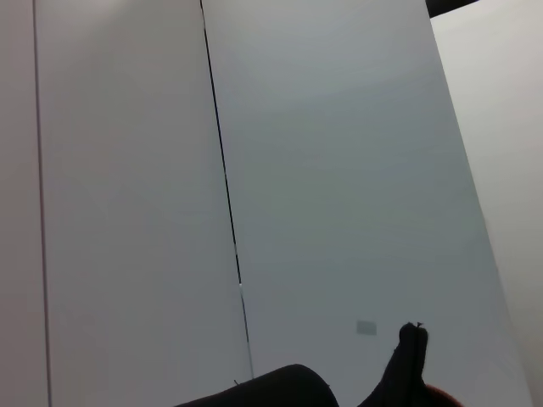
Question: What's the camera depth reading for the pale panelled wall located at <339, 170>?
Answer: Looks like 875 mm.

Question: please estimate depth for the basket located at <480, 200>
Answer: I'd need a view that shows the basket, and this one doesn't.

